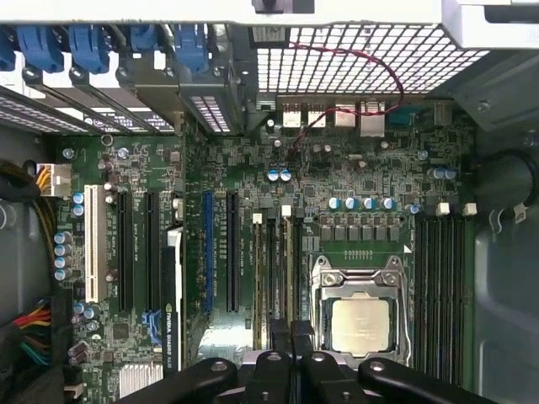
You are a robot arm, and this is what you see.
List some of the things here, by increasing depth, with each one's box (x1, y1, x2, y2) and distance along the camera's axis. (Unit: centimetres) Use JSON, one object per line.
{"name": "red wire", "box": [291, 43, 404, 148], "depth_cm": 14.8}
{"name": "multicolored cable bundle", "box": [13, 302, 51, 366], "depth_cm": 22.1}
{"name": "white power connector", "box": [36, 163, 72, 198], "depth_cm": 23.3}
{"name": "green computer motherboard", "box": [56, 113, 475, 403], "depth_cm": 23.6}
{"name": "silver heatsink", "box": [120, 363, 163, 399], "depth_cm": 24.6}

